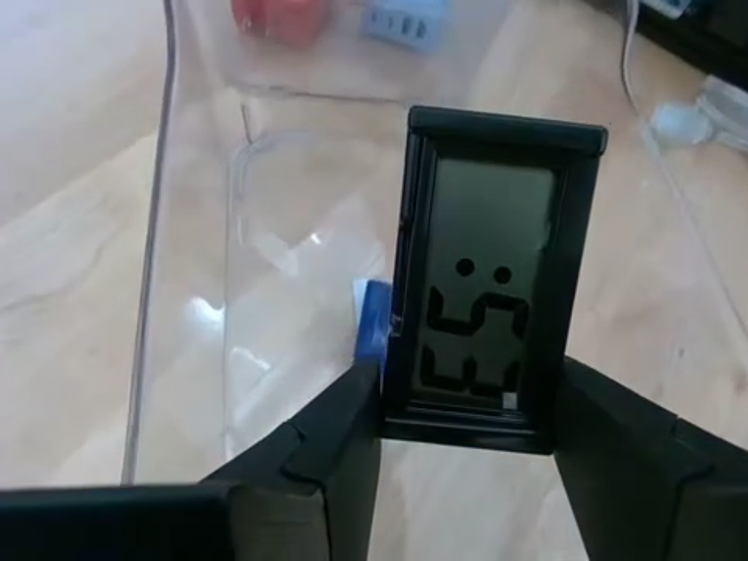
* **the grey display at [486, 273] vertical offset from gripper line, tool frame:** up by 24 millimeters
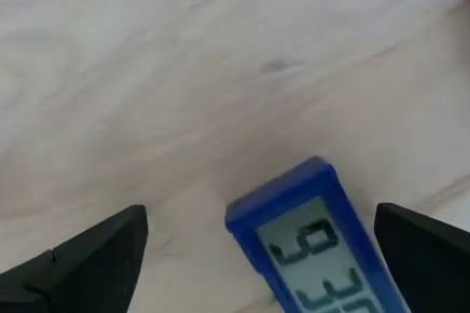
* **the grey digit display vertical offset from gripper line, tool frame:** down by 13 millimeters
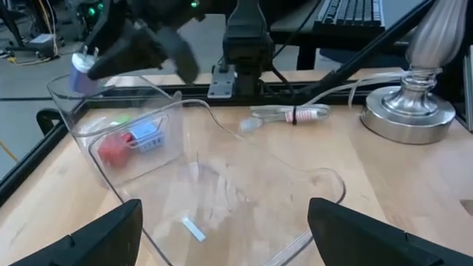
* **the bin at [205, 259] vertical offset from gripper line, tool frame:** down by 163 millimeters
